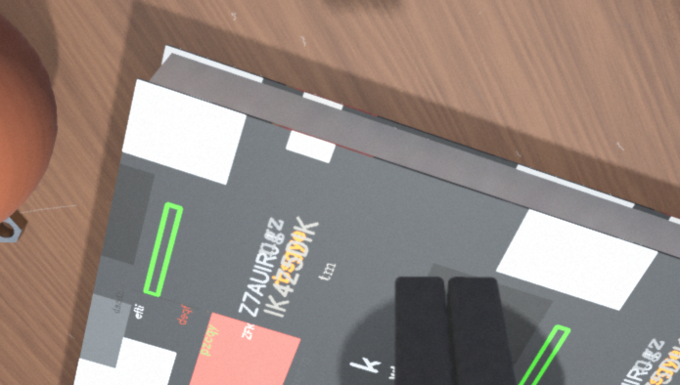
The nut located at 8,233 is how far from the camera?

About 24.8 cm

From this vantage point, how far off is point 502,254?

About 20.8 cm

the book located at 356,201 further than 10 cm from cam
Write 1 for yes and 0 for no.

1

